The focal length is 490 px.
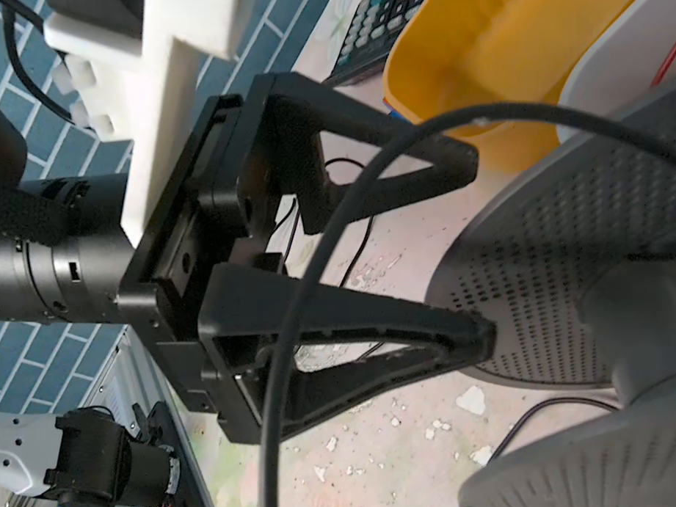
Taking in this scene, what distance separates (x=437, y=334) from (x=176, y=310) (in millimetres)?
76

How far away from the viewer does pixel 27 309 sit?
18.2 cm

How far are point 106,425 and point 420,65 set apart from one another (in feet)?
1.432

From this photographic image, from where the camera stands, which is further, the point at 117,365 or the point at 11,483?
the point at 117,365

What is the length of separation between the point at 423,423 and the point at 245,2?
0.308m

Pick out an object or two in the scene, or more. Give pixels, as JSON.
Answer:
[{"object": "cable", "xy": [266, 439]}]

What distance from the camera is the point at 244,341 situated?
0.470ft

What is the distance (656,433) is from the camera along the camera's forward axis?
11.3cm

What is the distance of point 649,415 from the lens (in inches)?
4.17

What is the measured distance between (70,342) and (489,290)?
2.419 feet

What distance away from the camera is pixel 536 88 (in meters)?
0.408

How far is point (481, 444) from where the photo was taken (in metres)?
0.329

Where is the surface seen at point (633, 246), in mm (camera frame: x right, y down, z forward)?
(90, -1, 170)

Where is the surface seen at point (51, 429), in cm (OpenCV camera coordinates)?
(-27.4, 15.8, 43.0)

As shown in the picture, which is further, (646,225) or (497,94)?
(497,94)

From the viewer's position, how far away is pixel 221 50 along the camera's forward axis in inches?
4.60

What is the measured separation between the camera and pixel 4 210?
156 mm

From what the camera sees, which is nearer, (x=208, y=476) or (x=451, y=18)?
(x=451, y=18)
